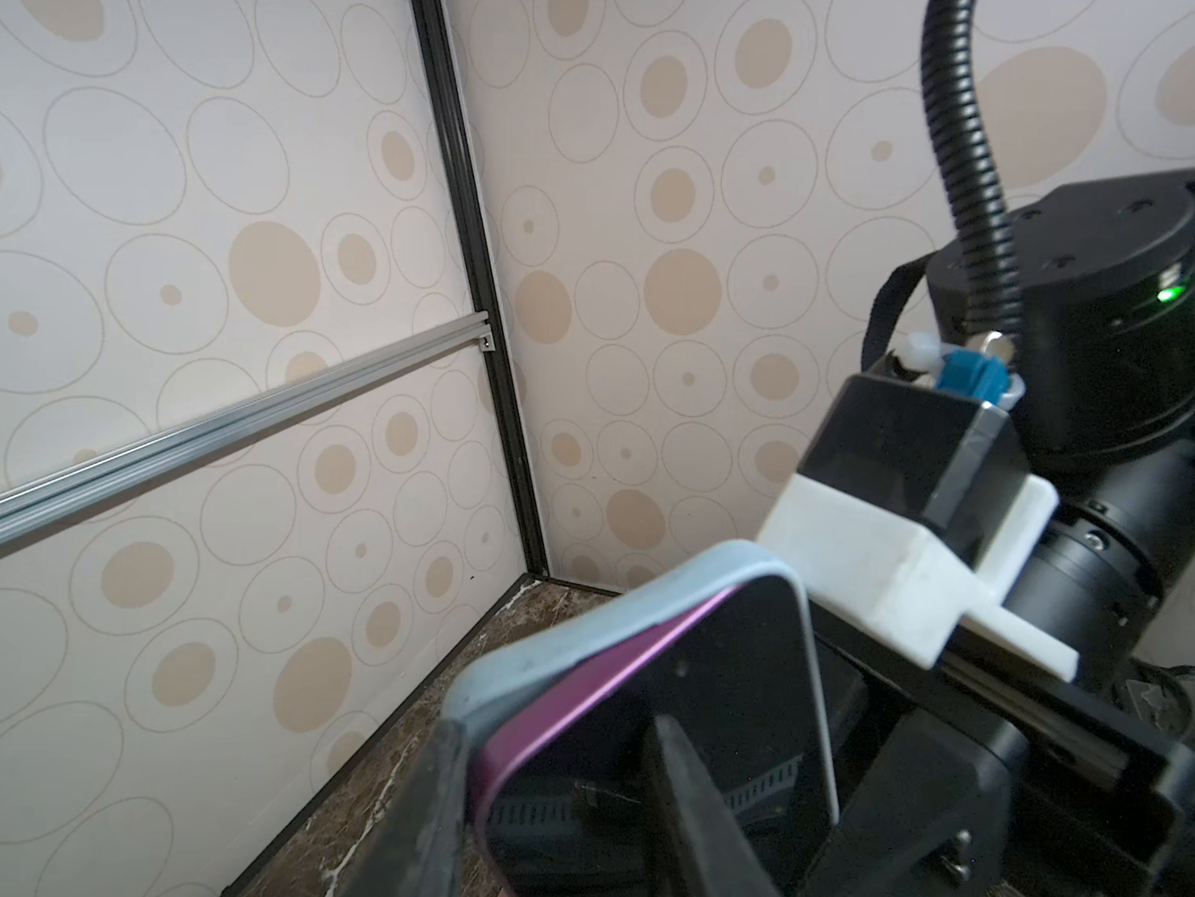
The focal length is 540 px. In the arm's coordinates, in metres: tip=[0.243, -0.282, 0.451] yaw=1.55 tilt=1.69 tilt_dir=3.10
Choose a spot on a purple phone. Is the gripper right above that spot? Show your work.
Purple phone: at (719, 668)
Going straight down, the gripper lands at: (549, 751)
Error right in the image: about 0.032 m
Error up in the image: about 0.005 m
Image right, in the arm's axes = (cos(yaw), sin(yaw)) = (cos(1.55), sin(1.55)) = (0.021, 1.000)
Image up, in the arm's axes = (-sin(yaw), cos(yaw)) = (-1.000, 0.021)
Move = error right * image right + error up * image up = 0.032 * (0.021, 1.000) + 0.005 * (-1.000, 0.021) = (-0.004, 0.032) m
Goal = tip + move = (0.243, -0.282) + (-0.004, 0.032) = (0.239, -0.250) m
Distance to move = sqrt((-0.004)^2 + 0.032^2) = 0.032 m
Lined up (within 0.02 m)? 0.032 >= 0.02, so no
